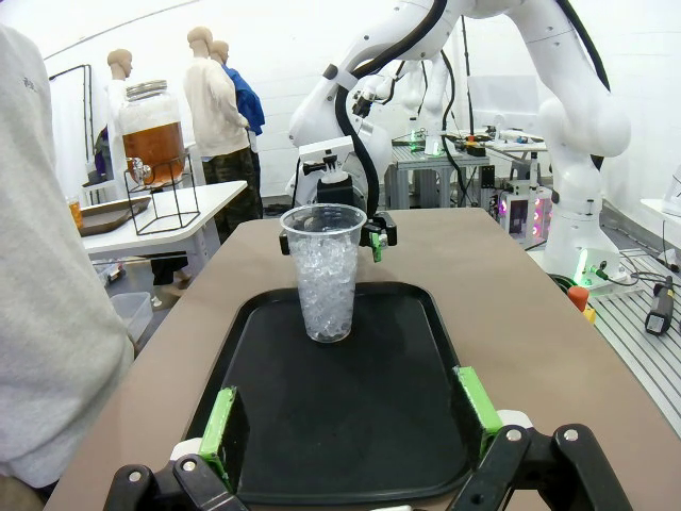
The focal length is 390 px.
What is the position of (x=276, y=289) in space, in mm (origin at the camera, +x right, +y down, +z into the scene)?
(-96, 39, 561)

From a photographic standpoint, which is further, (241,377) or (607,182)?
(607,182)

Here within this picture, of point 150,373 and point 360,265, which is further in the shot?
point 360,265

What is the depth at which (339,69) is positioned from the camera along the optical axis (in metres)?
0.54

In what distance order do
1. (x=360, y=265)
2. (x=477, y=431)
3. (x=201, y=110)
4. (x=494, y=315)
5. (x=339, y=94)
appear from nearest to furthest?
(x=477, y=431) → (x=494, y=315) → (x=339, y=94) → (x=360, y=265) → (x=201, y=110)

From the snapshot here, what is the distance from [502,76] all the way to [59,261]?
7.801 ft

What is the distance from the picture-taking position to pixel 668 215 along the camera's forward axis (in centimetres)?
79.8

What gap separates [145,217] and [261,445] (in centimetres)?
97.4

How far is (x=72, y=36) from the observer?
3158mm

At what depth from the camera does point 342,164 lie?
21.60 inches

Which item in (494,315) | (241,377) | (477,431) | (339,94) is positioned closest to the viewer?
(477,431)

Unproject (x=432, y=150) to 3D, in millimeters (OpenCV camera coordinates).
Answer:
(567, -699, 2296)

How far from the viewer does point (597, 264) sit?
702 millimetres

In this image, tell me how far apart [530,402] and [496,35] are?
4177 millimetres

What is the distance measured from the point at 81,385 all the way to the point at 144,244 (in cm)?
54.4

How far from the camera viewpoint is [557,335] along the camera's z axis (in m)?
0.42

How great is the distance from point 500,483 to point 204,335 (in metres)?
0.47

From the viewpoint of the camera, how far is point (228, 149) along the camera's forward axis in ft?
7.10

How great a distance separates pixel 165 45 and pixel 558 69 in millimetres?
4086

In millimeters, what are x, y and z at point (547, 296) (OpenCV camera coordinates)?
(298, 49, 504)

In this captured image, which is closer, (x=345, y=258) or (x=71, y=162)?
(x=345, y=258)

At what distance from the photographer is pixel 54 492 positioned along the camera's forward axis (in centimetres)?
24.6

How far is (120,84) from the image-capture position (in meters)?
1.88
